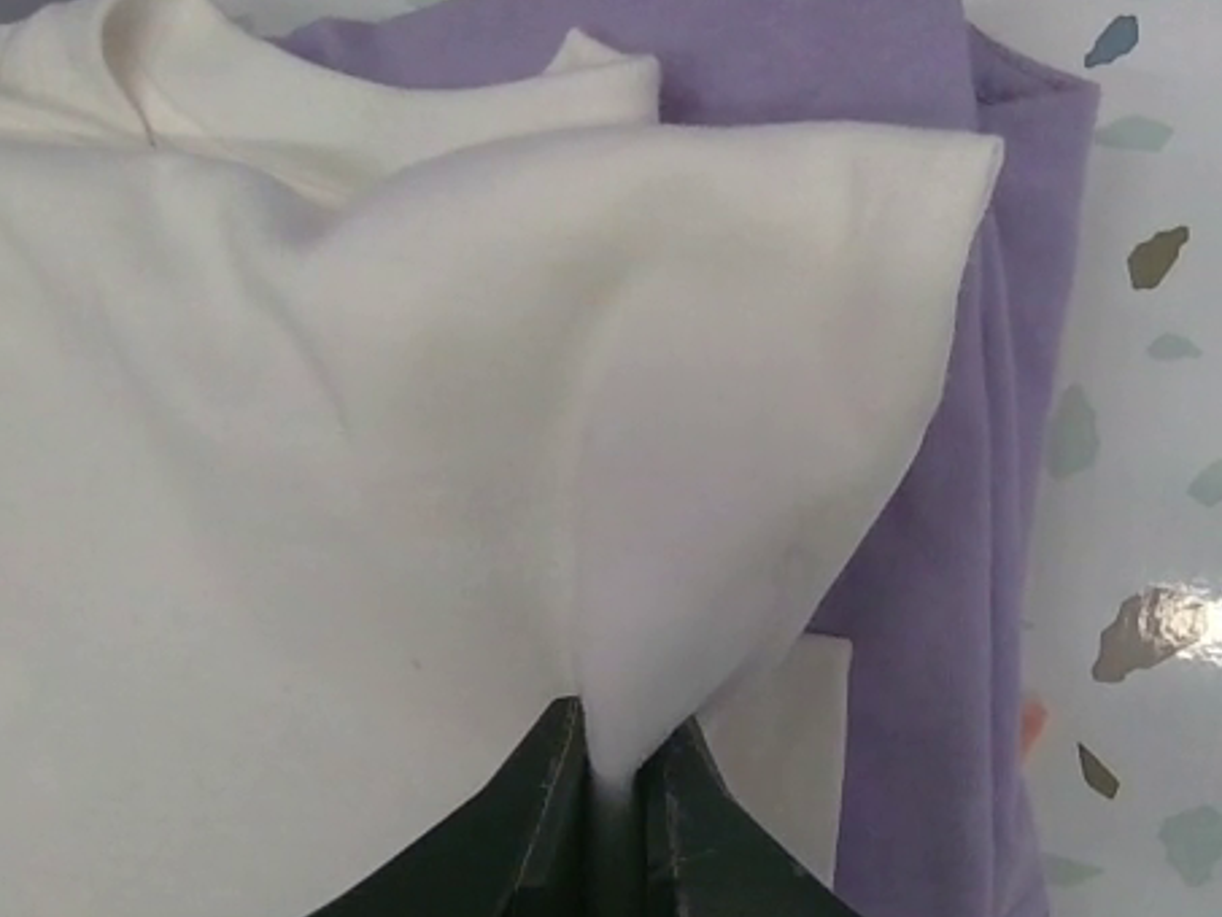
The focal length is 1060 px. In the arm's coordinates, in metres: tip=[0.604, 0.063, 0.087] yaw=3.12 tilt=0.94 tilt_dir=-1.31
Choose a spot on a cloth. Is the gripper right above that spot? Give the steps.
Cloth: at (236, 500)
Spot straight below the gripper: (623, 724)
Error right in the picture ≈ -0.072 m
Error up in the picture ≈ 0.033 m
Picture right, in the arm's axes = (cos(yaw), sin(yaw)) = (cos(3.12), sin(3.12)) = (-1.000, 0.022)
Picture up, in the arm's axes = (-sin(yaw), cos(yaw)) = (-0.022, -1.000)
Move = error right * picture right + error up * picture up = -0.072 * (-1.000, 0.022) + 0.033 * (-0.022, -1.000) = (0.071, -0.035) m
New position = tip + move = (0.604, 0.063) + (0.071, -0.035) = (0.675, 0.028) m
Distance to move = sqrt(0.071^2 + (-0.035)^2) = 0.079 m
Lined up (within 0.02 m)? 0.079 >= 0.02, so no
